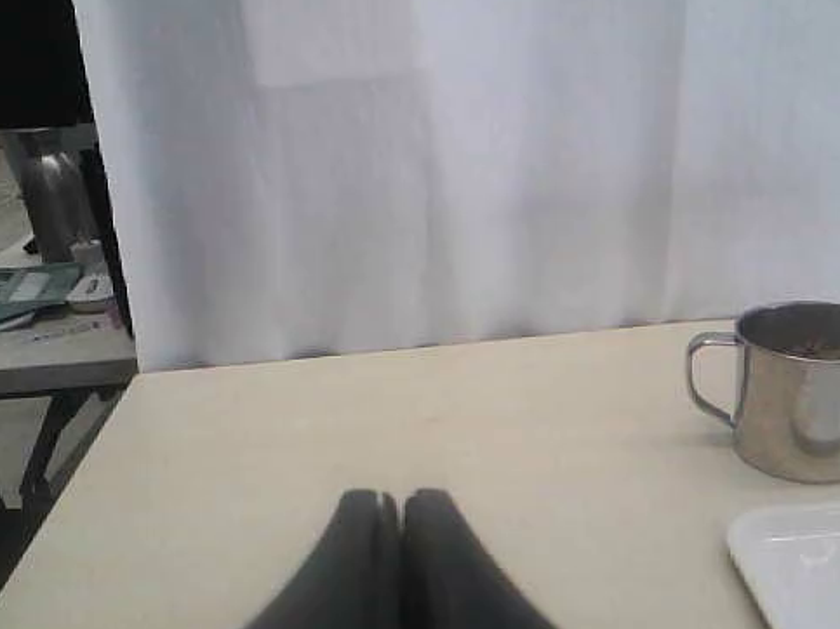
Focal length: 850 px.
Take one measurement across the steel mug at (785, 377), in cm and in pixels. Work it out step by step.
True span ≈ 10.6 cm
Opposite edges: (768, 471), (800, 303)
Span in pixels = √((800 − 768)² + (471 − 303)²) = 171 px
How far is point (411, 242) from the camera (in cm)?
65.7
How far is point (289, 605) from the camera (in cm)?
8.4
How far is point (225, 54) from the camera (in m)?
0.596
